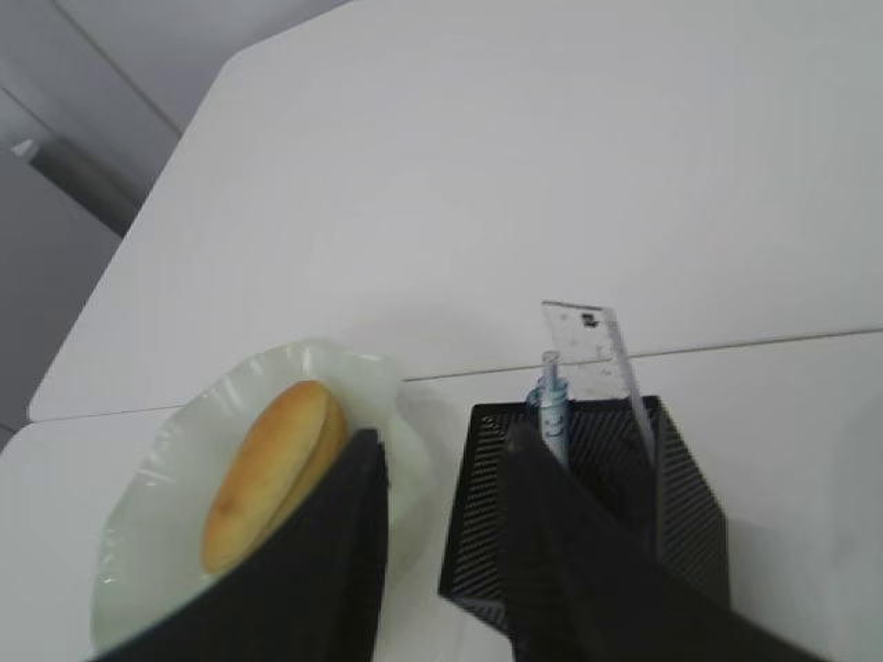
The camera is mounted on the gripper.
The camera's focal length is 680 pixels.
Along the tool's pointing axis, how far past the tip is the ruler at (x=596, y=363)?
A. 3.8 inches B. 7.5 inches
A
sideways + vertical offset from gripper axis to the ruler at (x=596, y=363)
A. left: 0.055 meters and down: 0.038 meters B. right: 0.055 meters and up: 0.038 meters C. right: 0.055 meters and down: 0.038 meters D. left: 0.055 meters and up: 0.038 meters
C
